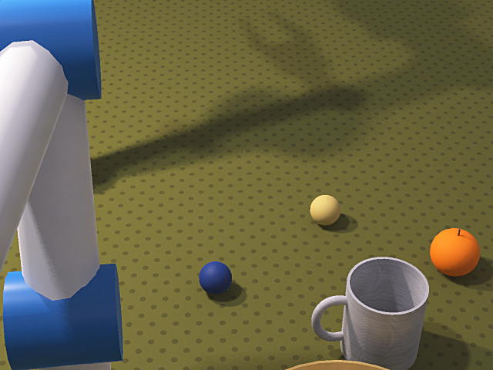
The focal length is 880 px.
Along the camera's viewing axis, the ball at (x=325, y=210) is 113.6 cm out.
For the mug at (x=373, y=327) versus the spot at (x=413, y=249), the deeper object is the spot at (x=413, y=249).
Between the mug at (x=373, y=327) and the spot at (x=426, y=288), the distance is 7.0 cm.
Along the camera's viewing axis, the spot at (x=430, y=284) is 107.6 cm out.
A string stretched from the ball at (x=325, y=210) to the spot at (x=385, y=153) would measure 20.1 cm.
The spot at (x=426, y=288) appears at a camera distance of 93.3 cm.
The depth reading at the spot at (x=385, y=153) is 129.0 cm.
